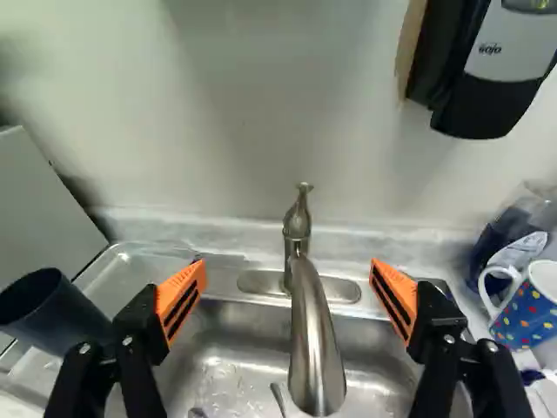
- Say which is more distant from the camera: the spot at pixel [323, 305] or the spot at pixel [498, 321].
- The more distant is the spot at pixel [498, 321].
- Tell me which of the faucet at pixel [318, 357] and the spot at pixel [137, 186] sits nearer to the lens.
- I'd say the faucet at pixel [318, 357].
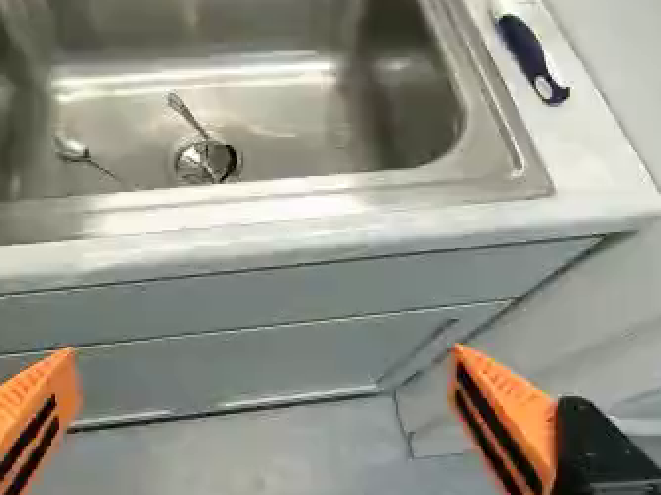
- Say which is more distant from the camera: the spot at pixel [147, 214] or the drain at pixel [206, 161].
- The more distant is the drain at pixel [206, 161].
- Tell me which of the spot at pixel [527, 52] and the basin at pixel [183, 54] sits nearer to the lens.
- I'd say the spot at pixel [527, 52].
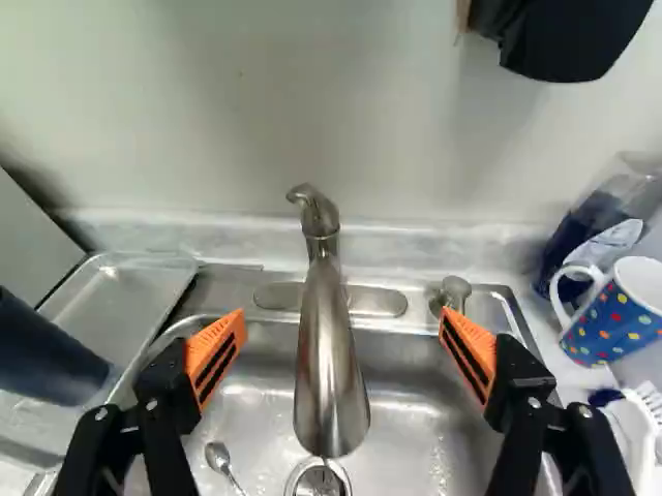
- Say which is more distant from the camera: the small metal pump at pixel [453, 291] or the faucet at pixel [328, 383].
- The more distant is the small metal pump.
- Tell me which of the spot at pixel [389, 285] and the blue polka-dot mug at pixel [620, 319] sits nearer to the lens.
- I'd say the blue polka-dot mug at pixel [620, 319].
